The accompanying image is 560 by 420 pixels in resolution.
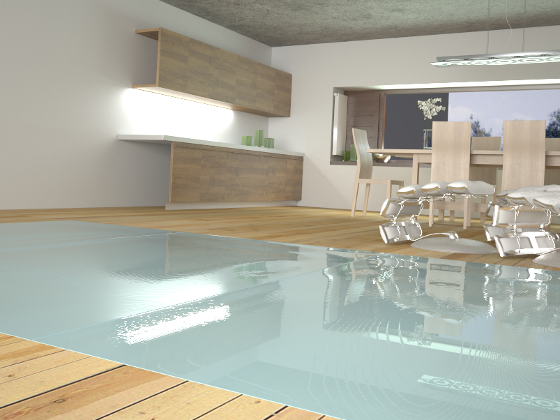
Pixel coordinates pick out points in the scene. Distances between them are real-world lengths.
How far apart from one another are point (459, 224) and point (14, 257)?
498 cm

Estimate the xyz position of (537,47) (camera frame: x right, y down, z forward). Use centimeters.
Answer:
(323, -204, 770)

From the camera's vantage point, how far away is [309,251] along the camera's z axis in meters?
3.43

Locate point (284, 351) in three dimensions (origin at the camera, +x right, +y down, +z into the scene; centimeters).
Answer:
(1, 32, 142)

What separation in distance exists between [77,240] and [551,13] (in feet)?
20.1

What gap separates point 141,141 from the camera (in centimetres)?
692

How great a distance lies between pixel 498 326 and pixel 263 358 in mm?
793

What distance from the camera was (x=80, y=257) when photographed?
276cm

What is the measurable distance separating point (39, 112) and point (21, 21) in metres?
0.85

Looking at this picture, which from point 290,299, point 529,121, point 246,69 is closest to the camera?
point 290,299

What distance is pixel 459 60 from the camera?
21.9ft

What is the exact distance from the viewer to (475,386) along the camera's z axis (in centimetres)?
125

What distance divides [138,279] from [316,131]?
282 inches

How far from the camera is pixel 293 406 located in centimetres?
109

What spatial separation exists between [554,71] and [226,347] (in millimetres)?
7393

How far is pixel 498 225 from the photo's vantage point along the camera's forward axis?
354cm

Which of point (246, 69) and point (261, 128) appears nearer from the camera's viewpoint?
point (246, 69)

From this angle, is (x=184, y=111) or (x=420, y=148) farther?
(x=420, y=148)

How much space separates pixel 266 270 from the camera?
2.65 metres

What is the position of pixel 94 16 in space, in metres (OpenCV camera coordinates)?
(-1.94, -2.02, 6.33)

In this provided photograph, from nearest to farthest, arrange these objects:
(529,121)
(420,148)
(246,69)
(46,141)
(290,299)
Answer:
(290,299)
(529,121)
(46,141)
(246,69)
(420,148)

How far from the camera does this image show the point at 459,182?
3.70 m
